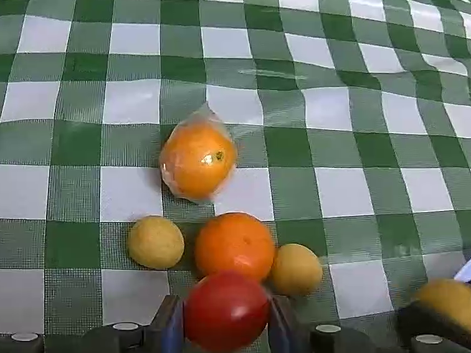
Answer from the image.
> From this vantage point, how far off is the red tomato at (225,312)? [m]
0.141 m
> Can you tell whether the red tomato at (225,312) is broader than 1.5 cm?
Yes
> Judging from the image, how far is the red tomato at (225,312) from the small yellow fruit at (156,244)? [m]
0.081 m
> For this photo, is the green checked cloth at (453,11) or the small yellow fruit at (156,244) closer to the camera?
The small yellow fruit
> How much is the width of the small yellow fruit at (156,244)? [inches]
1.1 in
